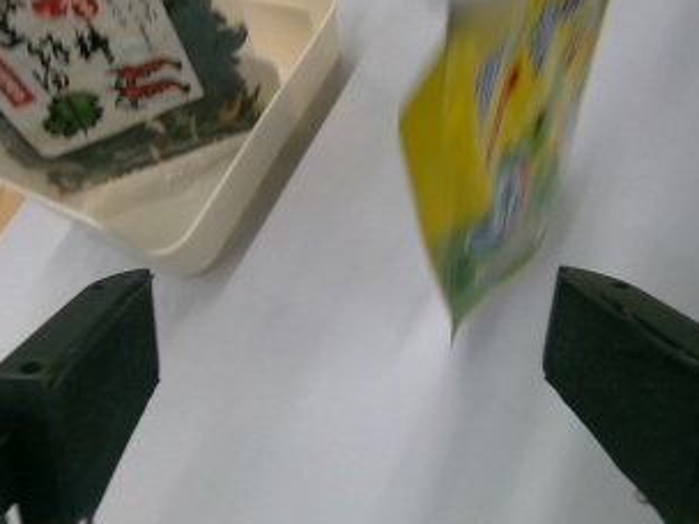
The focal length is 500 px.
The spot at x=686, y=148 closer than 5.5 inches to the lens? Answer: No.
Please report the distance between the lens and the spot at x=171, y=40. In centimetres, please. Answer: The depth is 24.7 centimetres.
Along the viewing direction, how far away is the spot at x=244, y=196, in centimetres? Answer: I'd estimate 31.5 centimetres.
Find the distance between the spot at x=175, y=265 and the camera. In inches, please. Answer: That's 11.4 inches.
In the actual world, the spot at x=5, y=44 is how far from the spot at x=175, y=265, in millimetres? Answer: The distance is about 139 millimetres.
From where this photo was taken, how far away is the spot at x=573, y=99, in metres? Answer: About 0.220 metres from the camera.
